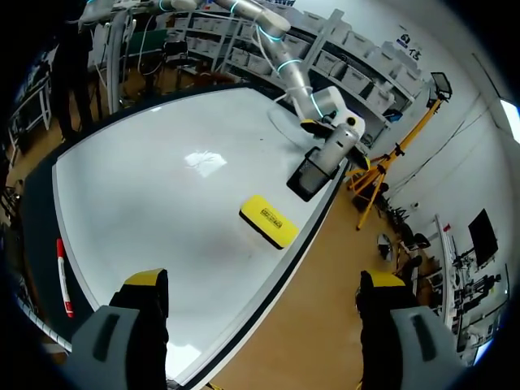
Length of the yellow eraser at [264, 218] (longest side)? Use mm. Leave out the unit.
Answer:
108
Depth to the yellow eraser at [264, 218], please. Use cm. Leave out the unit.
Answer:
30.7
